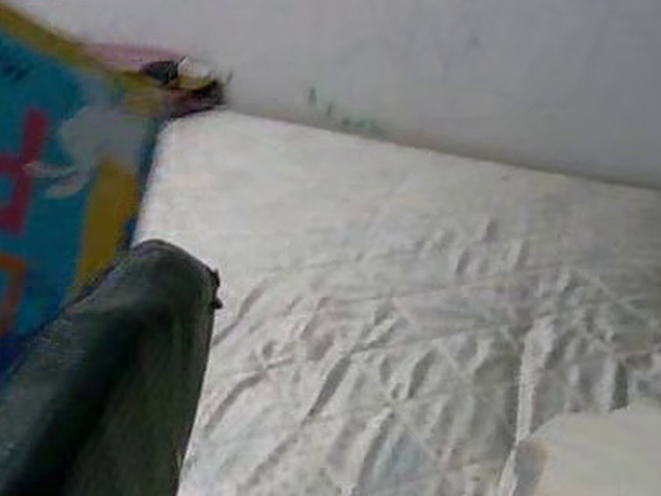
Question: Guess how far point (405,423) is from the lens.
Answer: 67.7 centimetres

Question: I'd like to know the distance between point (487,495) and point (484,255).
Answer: 43.0 centimetres

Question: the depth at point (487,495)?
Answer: 60.1 centimetres

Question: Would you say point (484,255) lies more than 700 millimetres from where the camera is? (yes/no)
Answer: yes

